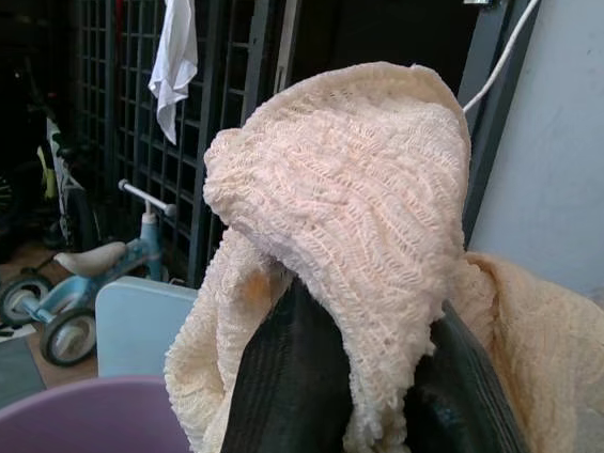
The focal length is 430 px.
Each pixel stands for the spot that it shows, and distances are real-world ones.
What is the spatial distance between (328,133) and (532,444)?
0.070 metres

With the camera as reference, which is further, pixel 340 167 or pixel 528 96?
pixel 528 96

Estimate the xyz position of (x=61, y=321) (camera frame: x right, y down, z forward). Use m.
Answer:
(-0.670, 0.264, 1.221)

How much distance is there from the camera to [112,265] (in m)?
1.420

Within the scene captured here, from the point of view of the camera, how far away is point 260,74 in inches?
48.87

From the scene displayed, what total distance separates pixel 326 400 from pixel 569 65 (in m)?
0.804

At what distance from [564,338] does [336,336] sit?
64 millimetres

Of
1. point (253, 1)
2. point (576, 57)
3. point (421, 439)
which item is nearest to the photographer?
point (421, 439)

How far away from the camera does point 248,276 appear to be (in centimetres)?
8.3

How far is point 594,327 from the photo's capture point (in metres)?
0.105

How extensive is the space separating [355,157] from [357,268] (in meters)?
0.024

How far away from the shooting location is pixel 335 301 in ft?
0.198

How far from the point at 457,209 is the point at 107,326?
56.5 centimetres

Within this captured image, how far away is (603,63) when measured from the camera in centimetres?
64.5

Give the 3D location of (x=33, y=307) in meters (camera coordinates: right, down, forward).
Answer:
(-0.828, 0.249, 1.355)

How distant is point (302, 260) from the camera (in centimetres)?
6.5

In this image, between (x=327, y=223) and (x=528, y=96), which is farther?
(x=528, y=96)

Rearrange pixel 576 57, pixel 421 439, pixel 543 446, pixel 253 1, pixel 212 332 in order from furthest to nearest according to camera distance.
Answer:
pixel 253 1
pixel 576 57
pixel 212 332
pixel 543 446
pixel 421 439

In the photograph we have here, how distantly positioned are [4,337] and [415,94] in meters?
1.588

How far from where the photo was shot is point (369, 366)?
5.7cm

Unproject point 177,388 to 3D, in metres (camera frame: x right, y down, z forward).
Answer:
(-0.033, 0.043, 0.115)

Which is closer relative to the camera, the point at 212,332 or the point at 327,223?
the point at 327,223

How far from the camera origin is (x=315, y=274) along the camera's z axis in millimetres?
63
